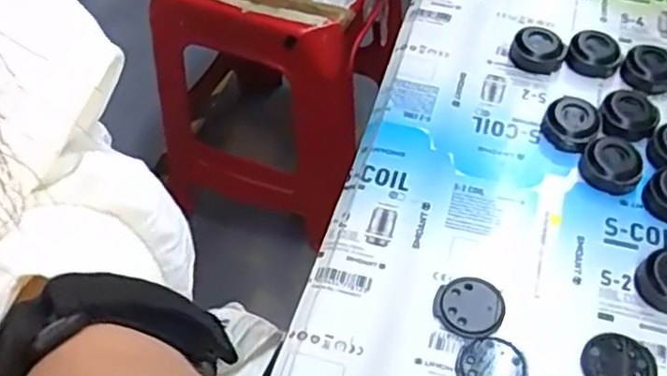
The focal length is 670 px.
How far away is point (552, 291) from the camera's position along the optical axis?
11.81 inches

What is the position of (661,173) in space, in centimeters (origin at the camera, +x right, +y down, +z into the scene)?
(16.3, -0.7, 32.2)

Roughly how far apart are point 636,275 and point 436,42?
18.1 centimetres

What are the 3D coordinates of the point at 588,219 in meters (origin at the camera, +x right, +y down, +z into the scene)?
(0.126, 0.016, 0.322)

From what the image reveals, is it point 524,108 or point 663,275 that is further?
point 524,108

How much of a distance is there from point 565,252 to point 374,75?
1.038 meters

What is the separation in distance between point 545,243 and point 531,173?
0.140 feet

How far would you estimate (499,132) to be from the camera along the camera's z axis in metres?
0.361

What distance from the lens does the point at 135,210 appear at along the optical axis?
0.237 m

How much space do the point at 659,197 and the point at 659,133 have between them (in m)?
0.045

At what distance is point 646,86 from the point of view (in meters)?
0.371

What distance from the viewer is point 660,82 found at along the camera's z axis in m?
0.367

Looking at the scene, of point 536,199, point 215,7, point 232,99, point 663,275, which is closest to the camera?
point 663,275

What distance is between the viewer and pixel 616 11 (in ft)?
1.377

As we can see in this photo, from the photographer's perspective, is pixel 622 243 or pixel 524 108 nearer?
pixel 622 243

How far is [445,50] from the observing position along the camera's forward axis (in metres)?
0.399

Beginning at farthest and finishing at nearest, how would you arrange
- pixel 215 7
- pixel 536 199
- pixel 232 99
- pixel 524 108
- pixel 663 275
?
pixel 232 99
pixel 215 7
pixel 524 108
pixel 536 199
pixel 663 275

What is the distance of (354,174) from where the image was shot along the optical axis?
13.62 inches

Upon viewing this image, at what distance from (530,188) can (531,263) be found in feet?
0.145

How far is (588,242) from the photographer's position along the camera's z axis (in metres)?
0.314

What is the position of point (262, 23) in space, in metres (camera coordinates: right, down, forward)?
(-0.089, -0.209, 0.884)

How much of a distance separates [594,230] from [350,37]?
2.087 ft

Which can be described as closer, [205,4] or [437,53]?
[437,53]
